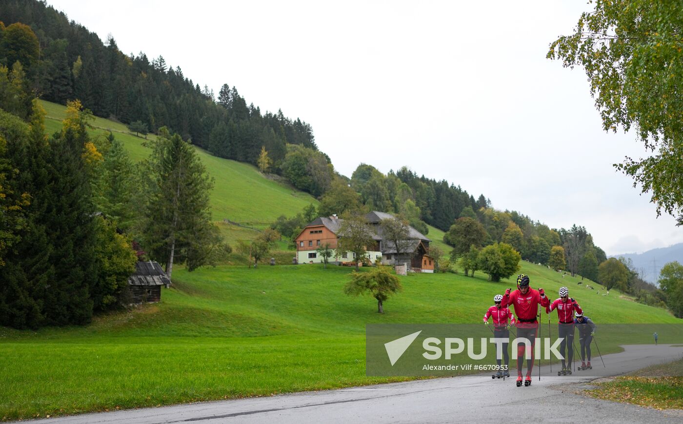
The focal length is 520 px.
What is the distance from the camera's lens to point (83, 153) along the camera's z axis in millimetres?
73312

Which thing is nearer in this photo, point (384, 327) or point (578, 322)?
point (578, 322)

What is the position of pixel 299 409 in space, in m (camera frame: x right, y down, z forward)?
(-0.89, 4.18, 11.06)

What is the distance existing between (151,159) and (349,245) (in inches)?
1257

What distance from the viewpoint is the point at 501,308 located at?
14055mm

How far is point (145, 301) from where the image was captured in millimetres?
43812

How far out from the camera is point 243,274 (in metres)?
70.8

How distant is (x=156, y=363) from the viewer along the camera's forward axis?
19.2 m

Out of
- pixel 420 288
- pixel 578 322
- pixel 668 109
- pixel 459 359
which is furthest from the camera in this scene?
pixel 420 288

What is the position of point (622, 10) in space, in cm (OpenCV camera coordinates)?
(842, -603, 1568)

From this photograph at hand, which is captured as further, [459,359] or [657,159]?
[459,359]

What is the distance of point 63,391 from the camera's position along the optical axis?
13.6 metres

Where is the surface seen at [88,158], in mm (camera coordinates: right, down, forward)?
(-35392, -7440, 73250)

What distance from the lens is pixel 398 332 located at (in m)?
44.9

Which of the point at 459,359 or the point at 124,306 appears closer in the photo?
the point at 459,359

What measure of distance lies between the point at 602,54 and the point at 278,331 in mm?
32342

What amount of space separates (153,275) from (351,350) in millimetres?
26386

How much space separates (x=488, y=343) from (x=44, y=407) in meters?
23.9

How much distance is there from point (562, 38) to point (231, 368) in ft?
52.8

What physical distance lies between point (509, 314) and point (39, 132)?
3829cm

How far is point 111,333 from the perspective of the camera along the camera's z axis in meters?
37.5

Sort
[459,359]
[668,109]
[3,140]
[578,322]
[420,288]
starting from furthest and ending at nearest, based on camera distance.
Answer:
1. [420,288]
2. [3,140]
3. [459,359]
4. [578,322]
5. [668,109]

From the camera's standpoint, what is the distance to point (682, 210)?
1709 cm
